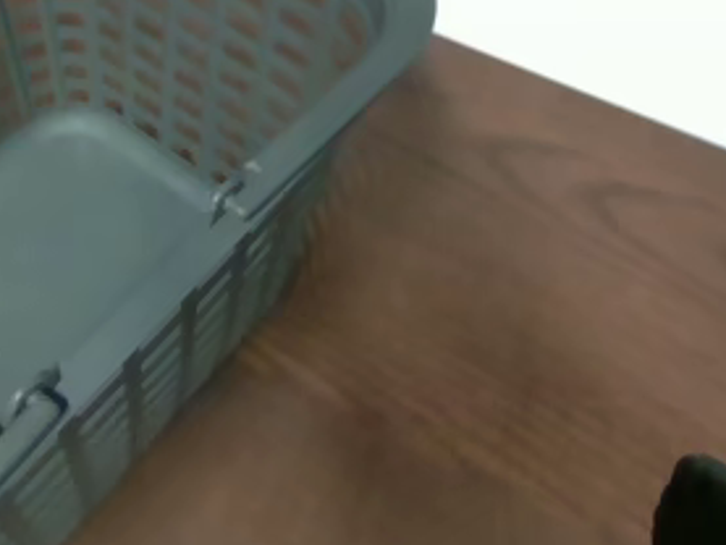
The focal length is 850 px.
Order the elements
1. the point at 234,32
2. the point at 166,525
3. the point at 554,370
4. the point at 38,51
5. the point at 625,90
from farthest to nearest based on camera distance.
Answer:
the point at 625,90 → the point at 554,370 → the point at 38,51 → the point at 166,525 → the point at 234,32

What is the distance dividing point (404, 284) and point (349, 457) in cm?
13.4

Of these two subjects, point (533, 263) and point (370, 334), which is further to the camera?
point (533, 263)

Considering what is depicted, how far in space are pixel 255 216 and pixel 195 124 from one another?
27.6 cm

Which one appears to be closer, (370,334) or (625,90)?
(370,334)

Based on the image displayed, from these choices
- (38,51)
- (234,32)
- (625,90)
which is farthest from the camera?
(625,90)

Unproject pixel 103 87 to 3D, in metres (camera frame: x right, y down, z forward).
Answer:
(-0.186, -0.132, 0.583)

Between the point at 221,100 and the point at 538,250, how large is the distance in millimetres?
269

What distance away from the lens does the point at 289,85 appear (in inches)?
18.73

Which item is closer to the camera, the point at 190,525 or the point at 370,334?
the point at 190,525

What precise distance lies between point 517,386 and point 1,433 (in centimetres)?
40.7

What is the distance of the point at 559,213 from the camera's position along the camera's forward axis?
67.4 centimetres

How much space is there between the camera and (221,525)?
0.518 meters

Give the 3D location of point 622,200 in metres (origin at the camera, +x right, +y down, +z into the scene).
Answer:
(0.197, -0.057, 0.688)

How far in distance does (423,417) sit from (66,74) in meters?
0.340

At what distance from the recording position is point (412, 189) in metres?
0.664

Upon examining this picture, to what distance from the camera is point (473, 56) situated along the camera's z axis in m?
0.746

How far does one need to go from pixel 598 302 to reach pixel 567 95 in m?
0.197

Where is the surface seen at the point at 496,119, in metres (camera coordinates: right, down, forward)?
(0.107, -0.127, 0.712)

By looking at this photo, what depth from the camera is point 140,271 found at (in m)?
0.567

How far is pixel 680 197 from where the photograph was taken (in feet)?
2.291

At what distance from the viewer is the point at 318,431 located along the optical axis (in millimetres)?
557

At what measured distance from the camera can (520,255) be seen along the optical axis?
649 millimetres
